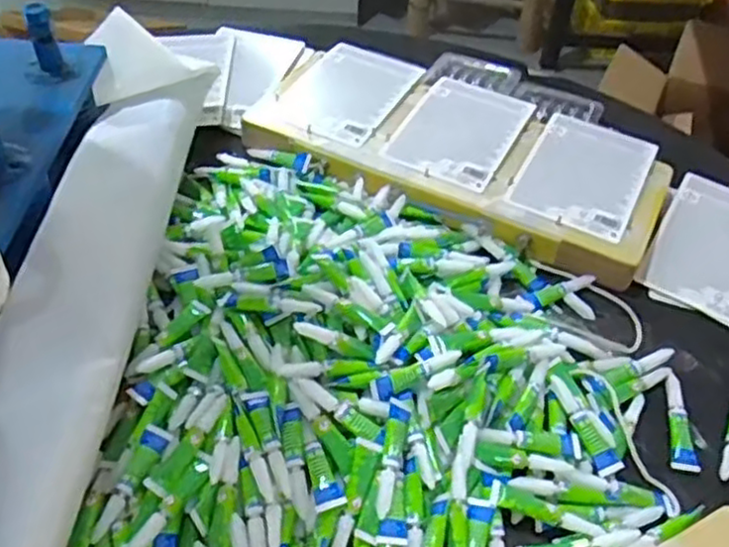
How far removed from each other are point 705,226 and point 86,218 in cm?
56.6

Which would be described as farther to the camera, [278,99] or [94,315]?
[278,99]

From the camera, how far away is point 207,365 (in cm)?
55.5

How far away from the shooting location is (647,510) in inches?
19.98

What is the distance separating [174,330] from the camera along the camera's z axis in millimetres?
572

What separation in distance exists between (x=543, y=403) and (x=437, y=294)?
0.399ft

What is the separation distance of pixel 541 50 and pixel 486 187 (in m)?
1.981

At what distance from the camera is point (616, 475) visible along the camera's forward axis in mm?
531

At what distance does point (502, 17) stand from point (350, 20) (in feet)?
1.787

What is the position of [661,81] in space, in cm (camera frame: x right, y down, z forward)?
(66.0, -42.7, 160.9)

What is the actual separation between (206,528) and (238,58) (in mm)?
577

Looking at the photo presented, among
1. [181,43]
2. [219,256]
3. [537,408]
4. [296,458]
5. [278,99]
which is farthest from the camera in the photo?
[181,43]

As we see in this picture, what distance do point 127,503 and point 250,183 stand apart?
13.08 inches

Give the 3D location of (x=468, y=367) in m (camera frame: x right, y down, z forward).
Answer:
(0.081, 0.073, 0.563)

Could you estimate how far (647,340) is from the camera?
0.637m

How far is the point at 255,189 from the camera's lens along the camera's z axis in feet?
2.321

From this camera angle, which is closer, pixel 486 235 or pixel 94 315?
pixel 94 315

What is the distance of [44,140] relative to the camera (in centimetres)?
54.4

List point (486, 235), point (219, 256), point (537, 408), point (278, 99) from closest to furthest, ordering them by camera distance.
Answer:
point (537, 408) → point (219, 256) → point (486, 235) → point (278, 99)

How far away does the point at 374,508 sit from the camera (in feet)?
1.594

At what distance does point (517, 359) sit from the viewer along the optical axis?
576 millimetres

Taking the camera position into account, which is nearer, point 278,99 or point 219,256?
point 219,256

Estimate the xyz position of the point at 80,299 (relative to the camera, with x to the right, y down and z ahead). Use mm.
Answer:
(-195, 18, 496)
